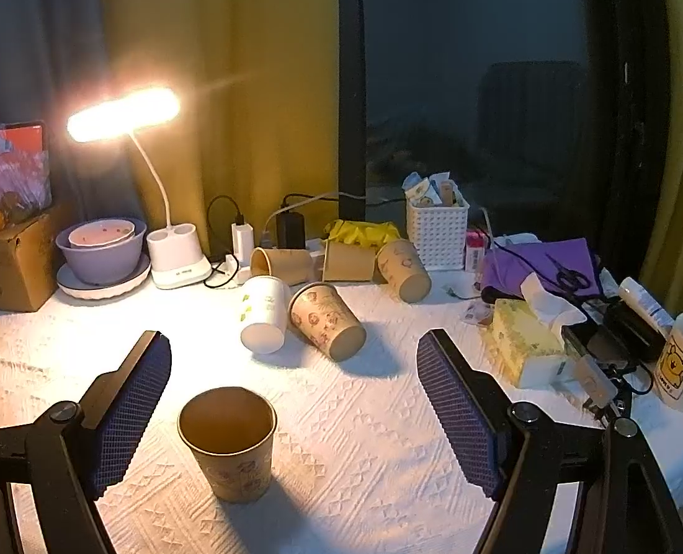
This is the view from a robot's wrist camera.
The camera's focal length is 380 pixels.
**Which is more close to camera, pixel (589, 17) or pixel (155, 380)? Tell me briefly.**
That's pixel (155, 380).

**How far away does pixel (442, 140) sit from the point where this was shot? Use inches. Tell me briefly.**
Roughly 30.4 inches.

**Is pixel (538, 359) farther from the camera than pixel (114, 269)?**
No

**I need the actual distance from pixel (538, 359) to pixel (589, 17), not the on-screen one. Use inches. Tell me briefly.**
Looks like 44.1 inches.

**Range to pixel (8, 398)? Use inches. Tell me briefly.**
I'd estimate 12.0 inches.

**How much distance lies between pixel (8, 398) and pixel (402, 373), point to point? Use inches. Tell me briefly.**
Looks like 18.4 inches.

